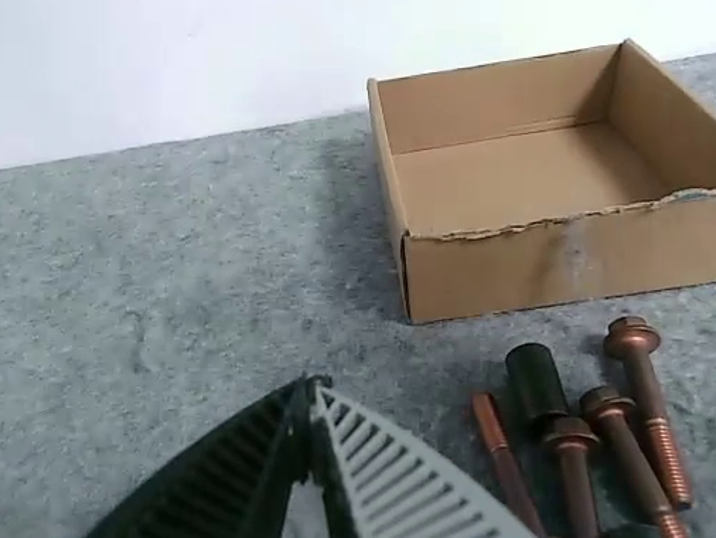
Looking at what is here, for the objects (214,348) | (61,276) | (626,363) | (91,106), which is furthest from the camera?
(91,106)

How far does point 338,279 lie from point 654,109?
18.9 cm

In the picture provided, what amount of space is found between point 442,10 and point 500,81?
0.084 metres

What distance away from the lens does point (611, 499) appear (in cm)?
21.2

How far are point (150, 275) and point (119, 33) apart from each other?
175 millimetres

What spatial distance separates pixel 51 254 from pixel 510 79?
281mm

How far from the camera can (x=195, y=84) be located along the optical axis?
1.430 ft

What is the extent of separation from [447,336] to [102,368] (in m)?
0.156

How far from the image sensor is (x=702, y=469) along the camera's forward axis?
21.6 cm

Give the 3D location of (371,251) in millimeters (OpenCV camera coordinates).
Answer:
(7, -9, 331)

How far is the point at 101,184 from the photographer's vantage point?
419mm

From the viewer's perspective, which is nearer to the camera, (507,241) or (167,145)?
(507,241)

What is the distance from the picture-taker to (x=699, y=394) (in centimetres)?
23.9

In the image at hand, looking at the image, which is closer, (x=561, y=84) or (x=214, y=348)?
(x=214, y=348)

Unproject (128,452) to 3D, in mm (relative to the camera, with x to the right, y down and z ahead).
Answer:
(-91, 72, 248)

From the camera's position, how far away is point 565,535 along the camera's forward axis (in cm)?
20.2

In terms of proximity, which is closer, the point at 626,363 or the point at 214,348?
the point at 626,363

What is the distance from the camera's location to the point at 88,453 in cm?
25.0

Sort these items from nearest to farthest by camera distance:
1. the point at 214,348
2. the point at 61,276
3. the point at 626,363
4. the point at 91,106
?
the point at 626,363, the point at 214,348, the point at 61,276, the point at 91,106

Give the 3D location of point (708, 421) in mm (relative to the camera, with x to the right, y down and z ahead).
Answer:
(125, 55, 230)

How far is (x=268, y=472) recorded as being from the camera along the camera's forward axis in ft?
0.326

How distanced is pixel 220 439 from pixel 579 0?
0.417 meters

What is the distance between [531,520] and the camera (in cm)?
20.1
